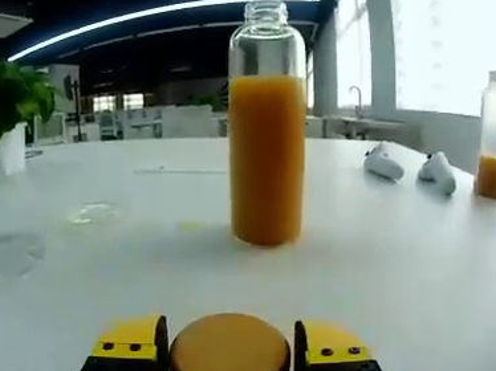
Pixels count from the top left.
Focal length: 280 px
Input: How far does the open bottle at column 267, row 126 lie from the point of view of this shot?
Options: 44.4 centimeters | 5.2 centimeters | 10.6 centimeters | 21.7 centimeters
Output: 21.7 centimeters
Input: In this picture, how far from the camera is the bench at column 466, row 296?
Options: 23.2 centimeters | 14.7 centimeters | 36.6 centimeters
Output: 14.7 centimeters
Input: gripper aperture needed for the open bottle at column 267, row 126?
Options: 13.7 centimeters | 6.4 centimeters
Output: 6.4 centimeters
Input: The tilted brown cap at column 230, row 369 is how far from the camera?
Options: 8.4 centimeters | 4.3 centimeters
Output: 8.4 centimeters
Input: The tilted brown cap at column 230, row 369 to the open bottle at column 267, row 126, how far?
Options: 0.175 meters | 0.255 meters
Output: 0.175 meters
